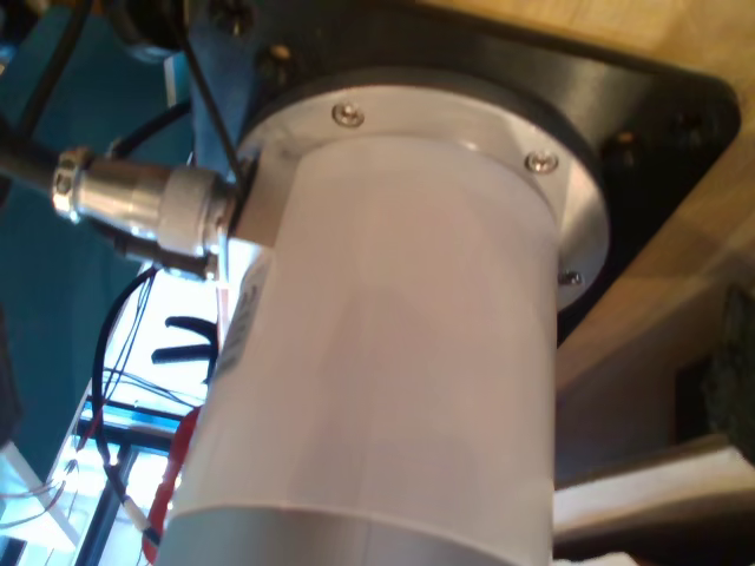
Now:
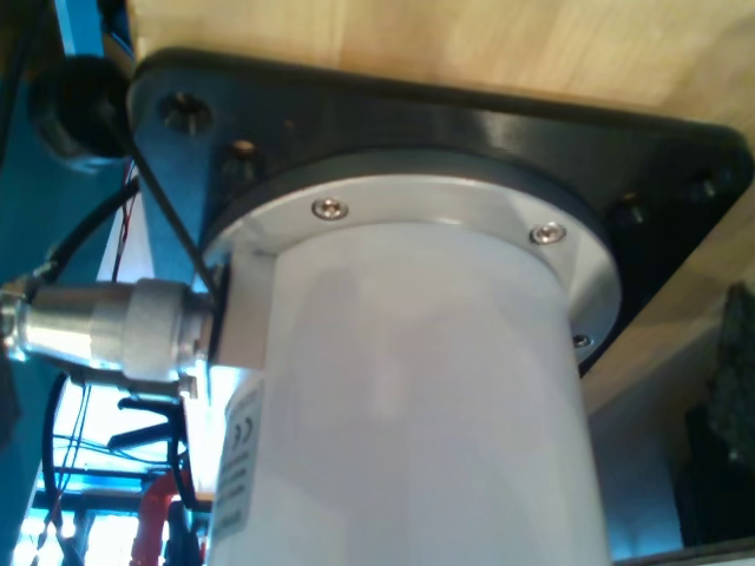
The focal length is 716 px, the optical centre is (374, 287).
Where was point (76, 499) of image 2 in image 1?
[122, 433]
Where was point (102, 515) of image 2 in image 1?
[144, 453]
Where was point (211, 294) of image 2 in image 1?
[238, 182]
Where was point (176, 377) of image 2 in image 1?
[202, 253]
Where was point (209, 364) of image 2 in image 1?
[228, 238]
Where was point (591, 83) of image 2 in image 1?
[591, 21]
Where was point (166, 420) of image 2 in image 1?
[207, 341]
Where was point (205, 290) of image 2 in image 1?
[234, 180]
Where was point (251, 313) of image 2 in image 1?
[271, 201]
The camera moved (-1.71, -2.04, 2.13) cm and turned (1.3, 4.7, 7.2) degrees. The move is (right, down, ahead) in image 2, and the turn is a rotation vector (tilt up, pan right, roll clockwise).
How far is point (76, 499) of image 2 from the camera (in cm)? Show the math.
Same point in image 1: (122, 433)
Lens distortion: small
With the camera's turn undone = (122, 433) rotated by (-1.3, -4.7, -7.2) degrees = (75, 490)
Shift in y = 490 − 499 = -9 px, too small to triangulate
Estimated depth ≈ 223.3 cm
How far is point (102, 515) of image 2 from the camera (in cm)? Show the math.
Same point in image 1: (144, 453)
Lens distortion: small
With the camera's turn undone = (144, 453) rotated by (-1.3, -4.7, -7.2) degrees = (101, 508)
Shift in y = 508 − 515 = -7 px, too small to triangulate
Estimated depth ≈ 225.3 cm
